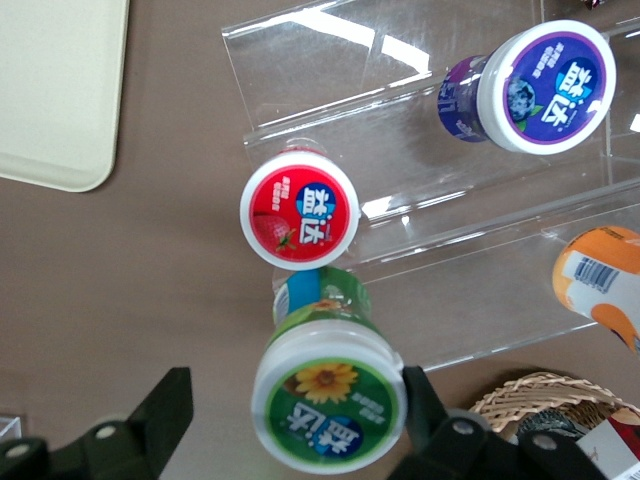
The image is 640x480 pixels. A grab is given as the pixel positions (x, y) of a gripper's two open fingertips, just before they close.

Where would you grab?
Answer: [[515, 12], [522, 171]]

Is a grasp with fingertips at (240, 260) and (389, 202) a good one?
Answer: Yes

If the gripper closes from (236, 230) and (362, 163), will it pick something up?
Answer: Yes

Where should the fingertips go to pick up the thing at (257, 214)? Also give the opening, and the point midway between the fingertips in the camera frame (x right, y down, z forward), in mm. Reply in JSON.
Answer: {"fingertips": [[227, 194], [373, 211]], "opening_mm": 77, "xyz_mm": [-12, -20, 202]}

